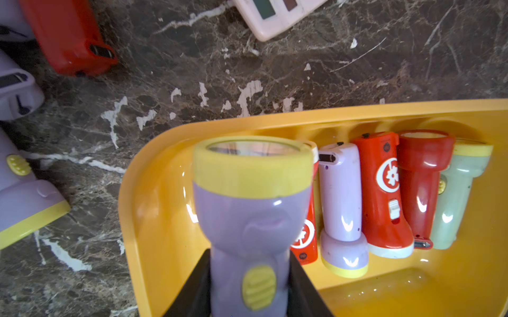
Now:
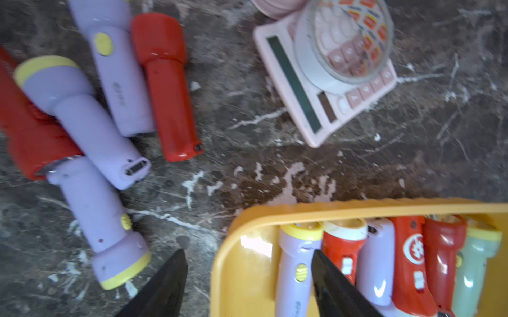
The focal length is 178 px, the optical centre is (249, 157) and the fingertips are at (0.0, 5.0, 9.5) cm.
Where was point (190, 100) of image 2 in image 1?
out of view
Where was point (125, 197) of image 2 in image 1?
[23, 138]
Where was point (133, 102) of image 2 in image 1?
out of view
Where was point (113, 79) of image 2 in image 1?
out of view
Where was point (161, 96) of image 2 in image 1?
out of view
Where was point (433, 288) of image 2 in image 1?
[410, 216]
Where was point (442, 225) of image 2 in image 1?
[422, 143]
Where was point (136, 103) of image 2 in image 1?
out of view
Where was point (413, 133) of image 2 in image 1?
[398, 37]
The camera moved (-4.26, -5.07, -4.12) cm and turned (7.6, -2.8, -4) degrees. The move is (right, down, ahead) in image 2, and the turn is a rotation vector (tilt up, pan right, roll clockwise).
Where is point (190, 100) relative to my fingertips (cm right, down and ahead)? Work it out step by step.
Same point in image 1: out of view, so can't triangulate
Depth ≈ 19.8 cm
Right of the camera ≈ -6.5 cm
Down from the camera ≈ -5.9 cm
Offset = (right, down, depth) - fingertips = (-6.5, -5.9, 19.8) - (0.0, 5.0, 9.5) = (-6.5, -10.9, 10.3) cm
Between the fingers? no
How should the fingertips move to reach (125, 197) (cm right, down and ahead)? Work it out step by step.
Same point in image 1: (23, 138)
Lens distortion: small
With the camera's turn undone = (23, 138) rotated by (-7.6, 2.8, 4) degrees = (47, 148)
Disparity in x = 47 - 125 = -78 px
Pixels from centre = 47 - 249 = -202 px
Depth = (focal length × move right - pixels from centre × move ahead) / disparity = (178 × (-4.26) - (-202) × (-4.12)) / (-78) = (-758.28 - 832.24) / (-78) = -1590.52 / (-78) = 20.4 cm
Right of the camera ≈ -14.2 cm
Down from the camera ≈ 4.4 cm
Offset = (right, down, depth) - fingertips = (-14.2, 4.4, 20.4) - (0.0, 5.0, 9.5) = (-14.2, -0.6, 10.9) cm
Between the fingers? no
